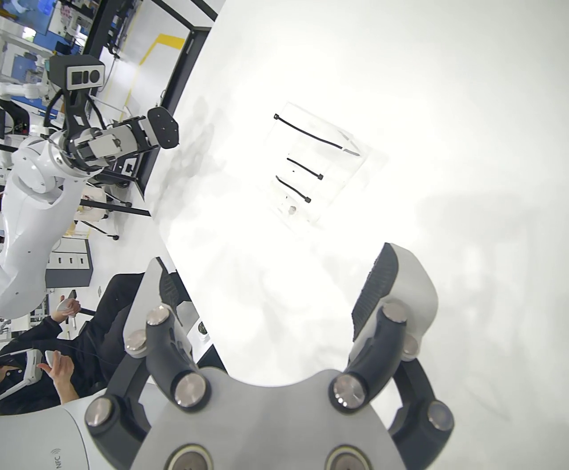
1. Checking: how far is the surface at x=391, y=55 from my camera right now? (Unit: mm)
207 mm
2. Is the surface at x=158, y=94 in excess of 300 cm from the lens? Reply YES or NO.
NO
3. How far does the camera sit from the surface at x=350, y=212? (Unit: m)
0.222 m
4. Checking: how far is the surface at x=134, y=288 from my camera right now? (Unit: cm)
105.5 cm
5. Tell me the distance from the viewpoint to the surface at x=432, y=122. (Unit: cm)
18.1 cm
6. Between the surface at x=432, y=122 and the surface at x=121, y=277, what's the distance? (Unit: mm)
1312 mm
